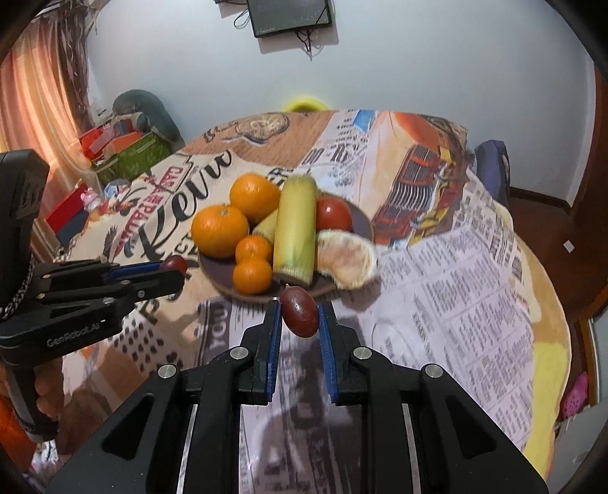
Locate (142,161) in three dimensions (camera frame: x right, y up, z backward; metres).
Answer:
(-0.992, 0.580, -1.192)

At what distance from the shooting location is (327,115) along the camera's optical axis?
0.508 metres

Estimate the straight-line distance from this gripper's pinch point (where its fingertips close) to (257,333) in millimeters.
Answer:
41

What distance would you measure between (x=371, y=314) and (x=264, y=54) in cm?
134.1

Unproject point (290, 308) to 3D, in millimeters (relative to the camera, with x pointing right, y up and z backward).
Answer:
(-3, -29, -118)

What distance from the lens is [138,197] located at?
378 millimetres

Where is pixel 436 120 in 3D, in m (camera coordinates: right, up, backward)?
(0.320, 0.302, -0.406)

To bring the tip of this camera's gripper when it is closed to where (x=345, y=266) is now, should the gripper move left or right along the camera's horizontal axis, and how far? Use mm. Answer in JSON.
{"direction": "right", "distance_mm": 38}

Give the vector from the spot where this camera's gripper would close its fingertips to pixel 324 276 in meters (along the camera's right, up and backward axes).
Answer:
(0.023, 0.015, -0.076)

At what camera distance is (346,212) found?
0.237 m

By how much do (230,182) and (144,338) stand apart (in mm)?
295

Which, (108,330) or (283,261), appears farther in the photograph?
(283,261)

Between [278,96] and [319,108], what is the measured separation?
243 millimetres

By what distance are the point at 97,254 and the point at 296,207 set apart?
36.2 cm

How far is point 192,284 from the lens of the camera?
23.6 centimetres

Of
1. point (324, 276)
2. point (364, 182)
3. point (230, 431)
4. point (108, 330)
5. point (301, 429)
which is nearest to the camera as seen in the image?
point (230, 431)

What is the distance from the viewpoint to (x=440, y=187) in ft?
0.943

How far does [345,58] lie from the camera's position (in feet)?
2.830

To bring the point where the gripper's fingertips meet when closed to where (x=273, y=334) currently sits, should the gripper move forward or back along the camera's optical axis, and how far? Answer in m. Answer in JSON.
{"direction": "back", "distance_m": 0.038}

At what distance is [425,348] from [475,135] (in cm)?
141.4

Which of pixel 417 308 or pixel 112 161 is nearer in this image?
pixel 417 308

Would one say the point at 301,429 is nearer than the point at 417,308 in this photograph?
Yes

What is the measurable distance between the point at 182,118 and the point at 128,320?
5.058ft

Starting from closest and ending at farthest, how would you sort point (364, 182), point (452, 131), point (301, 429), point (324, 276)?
1. point (301, 429)
2. point (324, 276)
3. point (364, 182)
4. point (452, 131)

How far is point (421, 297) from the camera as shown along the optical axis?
7.23 inches

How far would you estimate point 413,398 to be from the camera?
61mm

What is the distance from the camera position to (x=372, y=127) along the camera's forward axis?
1.348ft
